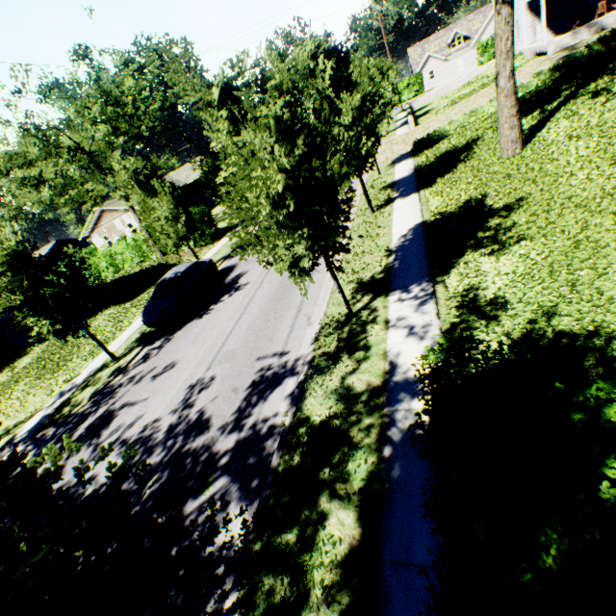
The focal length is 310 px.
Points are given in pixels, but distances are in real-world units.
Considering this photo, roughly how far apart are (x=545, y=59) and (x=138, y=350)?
114 ft

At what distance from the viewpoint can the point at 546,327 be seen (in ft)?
18.0

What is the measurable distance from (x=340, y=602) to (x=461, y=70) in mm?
80381

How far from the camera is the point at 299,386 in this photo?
23.3 feet

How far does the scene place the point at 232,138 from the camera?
5.90 meters

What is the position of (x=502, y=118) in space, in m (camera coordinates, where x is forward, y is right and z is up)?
(11.65, 7.37, 7.15)

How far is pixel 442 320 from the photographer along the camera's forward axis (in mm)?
6848

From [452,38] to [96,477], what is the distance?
80.6 meters

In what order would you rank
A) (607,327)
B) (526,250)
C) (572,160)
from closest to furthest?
(607,327) → (526,250) → (572,160)

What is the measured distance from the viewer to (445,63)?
59562mm

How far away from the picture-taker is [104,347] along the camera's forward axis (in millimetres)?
13055

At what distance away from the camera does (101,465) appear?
804 cm

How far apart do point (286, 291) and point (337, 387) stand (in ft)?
19.9

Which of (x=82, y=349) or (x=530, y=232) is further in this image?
(x=82, y=349)

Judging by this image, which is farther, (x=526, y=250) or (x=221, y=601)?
(x=526, y=250)

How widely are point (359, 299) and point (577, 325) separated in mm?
4892

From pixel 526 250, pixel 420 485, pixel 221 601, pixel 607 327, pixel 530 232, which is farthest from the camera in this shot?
pixel 530 232

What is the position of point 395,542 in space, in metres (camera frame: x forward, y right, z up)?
(3.97, 1.12, -3.02)

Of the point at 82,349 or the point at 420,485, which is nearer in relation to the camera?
the point at 420,485

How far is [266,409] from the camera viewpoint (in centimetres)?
714

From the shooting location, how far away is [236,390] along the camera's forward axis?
26.9 feet

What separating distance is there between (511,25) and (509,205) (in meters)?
6.29

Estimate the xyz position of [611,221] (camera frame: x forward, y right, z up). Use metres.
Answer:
(6.65, 6.55, 1.86)
